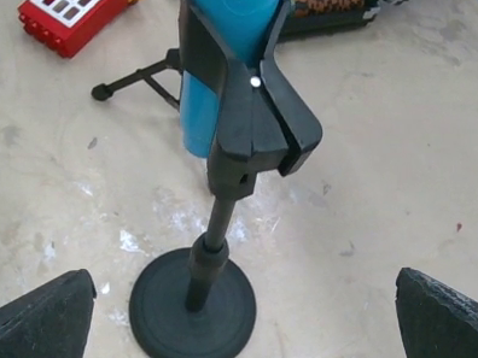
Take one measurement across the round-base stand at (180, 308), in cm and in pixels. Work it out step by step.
Physical size ≈ 10.7 cm
Opposite edges: (131, 293), (251, 331)
Size in pixels = √((251 − 131)² + (331 − 293)²) = 126 px
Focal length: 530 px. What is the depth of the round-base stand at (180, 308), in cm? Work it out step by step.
Distance from the camera = focal length × physical size ÷ size in pixels = 530 × 10.7 ÷ 126 = 45.0 cm
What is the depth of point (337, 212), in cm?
53.0
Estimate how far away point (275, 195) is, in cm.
52.6
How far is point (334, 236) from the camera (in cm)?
51.8
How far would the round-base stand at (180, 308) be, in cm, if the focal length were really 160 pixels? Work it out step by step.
Distance from the camera = focal length × physical size ÷ size in pixels = 160 × 10.7 ÷ 126 = 13.6 cm
